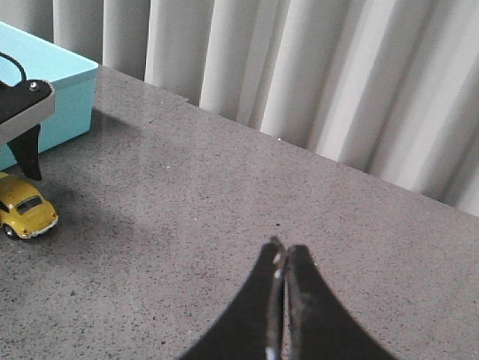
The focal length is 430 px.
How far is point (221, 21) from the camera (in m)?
0.697
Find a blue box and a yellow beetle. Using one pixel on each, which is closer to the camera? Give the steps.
Blue box: at (48, 62), depth: about 61.8 cm
Yellow beetle: at (28, 214), depth: about 43.9 cm
Depths: 43.9 < 61.8
Closer: yellow beetle
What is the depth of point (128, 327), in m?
0.389
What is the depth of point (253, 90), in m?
0.760
